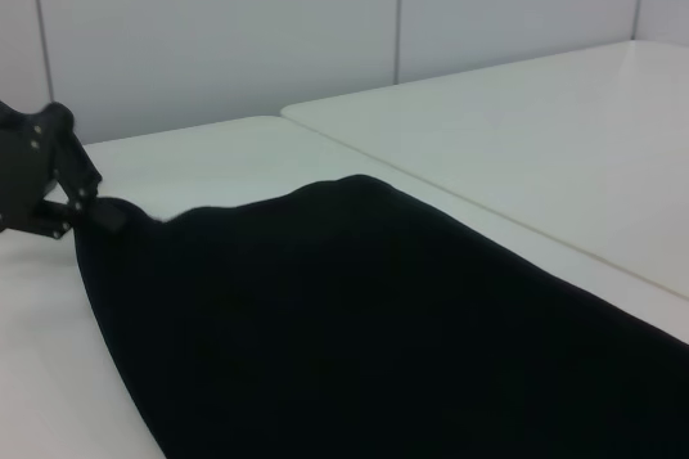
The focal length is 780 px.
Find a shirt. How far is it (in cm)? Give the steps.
Position in the image: (381, 342)
Endpoints: (100, 328), (657, 328)
Size in the image = 657 − 100 = 557 px
Physical size ≈ 29.6 cm
Depth = focal length × physical size / size in the image = 780 × 29.6 / 557 = 41.5 cm
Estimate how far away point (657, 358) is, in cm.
38.2
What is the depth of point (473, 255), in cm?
48.9
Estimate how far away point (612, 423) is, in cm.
34.0
